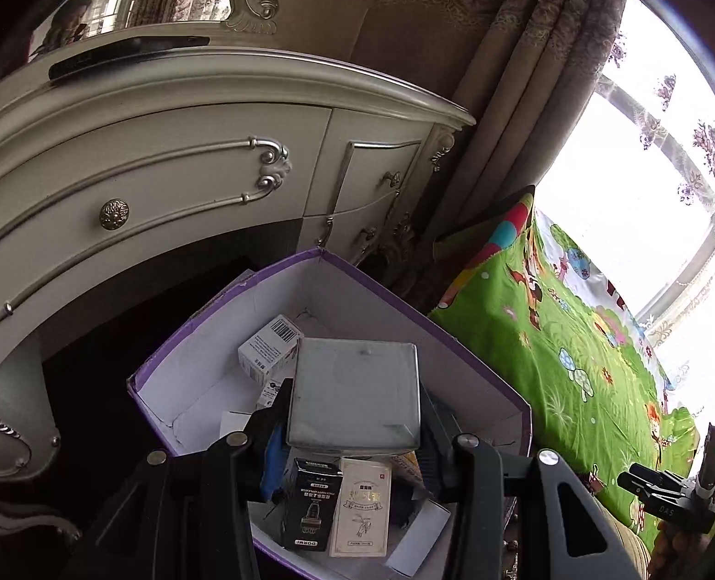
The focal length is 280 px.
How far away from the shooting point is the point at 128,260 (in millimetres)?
207

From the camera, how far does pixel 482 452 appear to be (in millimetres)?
63

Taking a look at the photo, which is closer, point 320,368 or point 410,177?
point 320,368

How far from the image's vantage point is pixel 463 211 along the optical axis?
1.965 ft

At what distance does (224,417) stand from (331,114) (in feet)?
1.05

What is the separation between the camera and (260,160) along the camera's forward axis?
0.828 ft

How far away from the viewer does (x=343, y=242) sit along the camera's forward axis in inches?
17.69

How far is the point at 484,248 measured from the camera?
361mm

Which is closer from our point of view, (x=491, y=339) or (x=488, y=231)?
(x=491, y=339)

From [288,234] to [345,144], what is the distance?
0.15m

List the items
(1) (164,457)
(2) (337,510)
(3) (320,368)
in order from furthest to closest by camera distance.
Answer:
(2) (337,510), (3) (320,368), (1) (164,457)

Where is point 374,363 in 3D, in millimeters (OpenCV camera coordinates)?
(6, 25, 96)

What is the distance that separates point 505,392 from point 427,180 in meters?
0.45

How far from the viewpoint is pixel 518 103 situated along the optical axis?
1.359ft

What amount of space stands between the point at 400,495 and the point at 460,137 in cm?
61.4

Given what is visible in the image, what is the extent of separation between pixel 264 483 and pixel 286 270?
240 mm

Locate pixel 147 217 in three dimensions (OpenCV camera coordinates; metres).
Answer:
(-0.188, -0.069, 0.198)

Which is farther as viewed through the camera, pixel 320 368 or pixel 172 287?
pixel 172 287

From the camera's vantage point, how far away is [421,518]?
202 mm

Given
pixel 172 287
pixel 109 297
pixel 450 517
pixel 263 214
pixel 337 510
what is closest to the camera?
pixel 337 510

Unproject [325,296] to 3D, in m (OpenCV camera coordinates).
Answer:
(-0.039, 0.007, 0.342)

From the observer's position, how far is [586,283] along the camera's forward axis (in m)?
0.59

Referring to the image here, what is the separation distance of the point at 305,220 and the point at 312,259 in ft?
0.27
